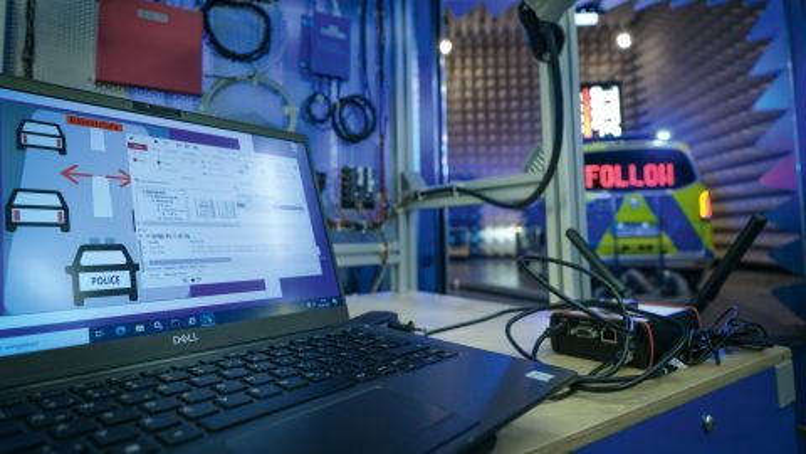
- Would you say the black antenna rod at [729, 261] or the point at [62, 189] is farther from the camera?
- the black antenna rod at [729, 261]
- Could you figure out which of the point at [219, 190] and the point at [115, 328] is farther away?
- the point at [219, 190]
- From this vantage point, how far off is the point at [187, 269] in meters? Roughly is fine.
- 0.51 meters
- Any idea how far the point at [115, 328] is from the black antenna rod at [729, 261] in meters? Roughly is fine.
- 0.67 meters
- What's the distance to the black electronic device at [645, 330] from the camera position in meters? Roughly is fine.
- 0.51 meters
